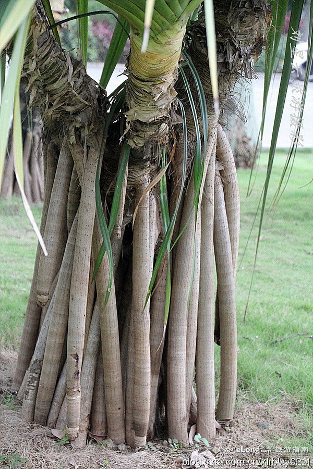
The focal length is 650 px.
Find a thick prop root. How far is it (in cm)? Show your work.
Location: (224, 305)
Endpoints: (218, 172), (230, 418)
Apparent span = √((230 − 218)² + (418 − 172)²) = 246 px
Actual span ≈ 80.9 cm
Depth = focal length × actual span ÷ apparent span = 650 × 80.9 ÷ 246 = 213.8 cm
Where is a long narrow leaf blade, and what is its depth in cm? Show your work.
Location: (174, 215)
Endpoints: (144, 307), (182, 104)
Apparent span = √((182 − 144)² + (307 − 104)²) = 207 px
Actual span ≈ 53.4 cm
Depth = focal length × actual span ÷ apparent span = 650 × 53.4 ÷ 207 = 167.7 cm
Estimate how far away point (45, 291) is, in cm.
199.6
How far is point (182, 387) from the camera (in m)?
2.039
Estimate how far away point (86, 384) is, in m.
2.020
